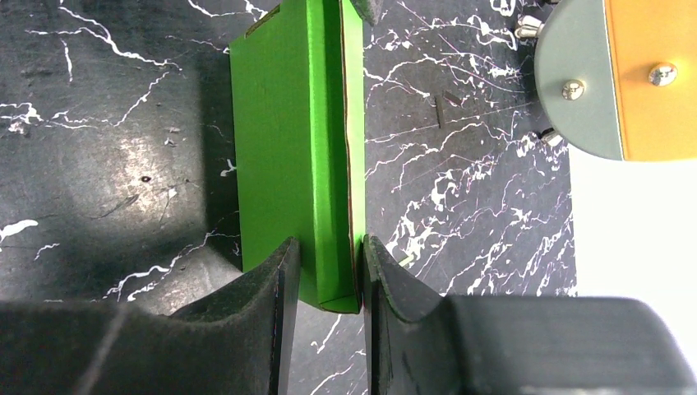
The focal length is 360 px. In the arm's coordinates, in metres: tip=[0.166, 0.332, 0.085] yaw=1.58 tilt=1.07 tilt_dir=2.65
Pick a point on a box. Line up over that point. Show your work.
Box: pixel (296, 57)
Where the gripper would land: (330, 243)
Error right in the picture: about -0.016 m
Error up in the picture: about 0.073 m
Picture right, in the arm's axes = (cos(yaw), sin(yaw)) = (cos(1.58), sin(1.58)) = (-0.009, 1.000)
Picture up, in the arm's axes = (-sin(yaw), cos(yaw)) = (-1.000, -0.009)
Move = error right * picture right + error up * picture up = -0.016 * (-0.009, 1.000) + 0.073 * (-1.000, -0.009) = (-0.073, -0.017) m
New position = tip + move = (0.166, 0.332) + (-0.073, -0.017) = (0.093, 0.315) m
Length of the move = sqrt((-0.073)^2 + (-0.017)^2) = 0.075 m
Lined up before moving (within 0.02 m)? 0.075 >= 0.02, so no
